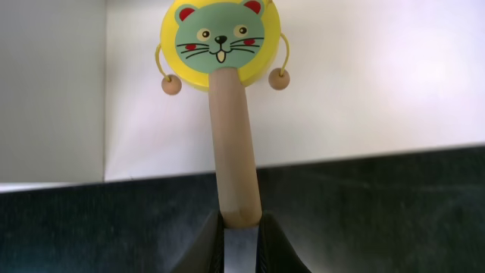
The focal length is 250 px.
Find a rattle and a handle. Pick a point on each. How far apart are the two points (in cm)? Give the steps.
Rattle: at (221, 34), depth: about 8.9 cm
Handle: at (238, 189), depth: about 8.1 cm
Difference in the image plane: about 5.5 cm
Depth difference = 8.9 - 8.1 = 0.8 cm
Distance = sqrt(difference in the image plane^2 + depth difference^2) = sqrt(5.5^2 + 0.8^2) = 5.6 cm
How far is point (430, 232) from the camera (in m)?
0.252
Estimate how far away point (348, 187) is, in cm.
26.2
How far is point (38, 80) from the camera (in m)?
0.131
